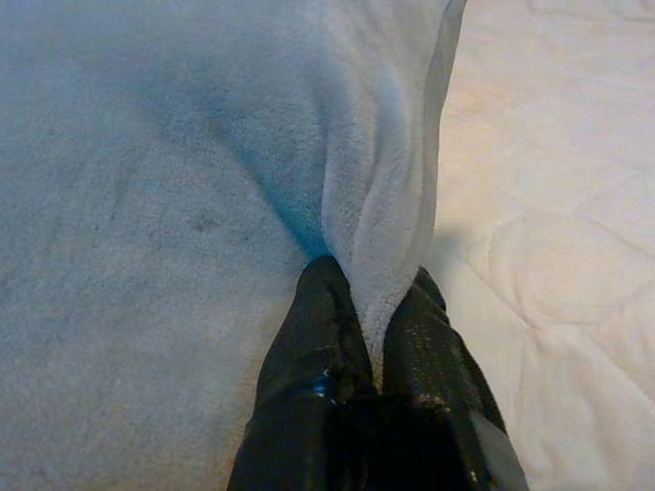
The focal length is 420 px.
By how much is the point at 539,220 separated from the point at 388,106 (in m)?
0.326

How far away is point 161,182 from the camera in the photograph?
101 mm

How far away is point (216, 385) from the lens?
81 millimetres

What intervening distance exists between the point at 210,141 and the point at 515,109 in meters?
0.523

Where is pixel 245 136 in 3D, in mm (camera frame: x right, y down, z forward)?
(-21, -26, 102)

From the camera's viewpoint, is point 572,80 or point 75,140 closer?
point 75,140

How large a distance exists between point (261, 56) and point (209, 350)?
0.231ft

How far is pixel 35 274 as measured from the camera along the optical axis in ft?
0.294

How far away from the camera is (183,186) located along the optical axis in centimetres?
10.1

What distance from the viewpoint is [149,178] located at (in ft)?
0.331

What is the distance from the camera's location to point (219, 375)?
0.082 metres

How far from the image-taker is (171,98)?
0.341ft

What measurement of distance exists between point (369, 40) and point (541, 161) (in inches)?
15.60

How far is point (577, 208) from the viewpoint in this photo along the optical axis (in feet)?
1.213

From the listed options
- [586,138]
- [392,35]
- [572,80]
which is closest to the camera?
[392,35]

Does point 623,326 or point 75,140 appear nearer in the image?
point 75,140

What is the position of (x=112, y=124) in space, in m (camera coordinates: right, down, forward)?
(-0.055, -0.030, 0.104)
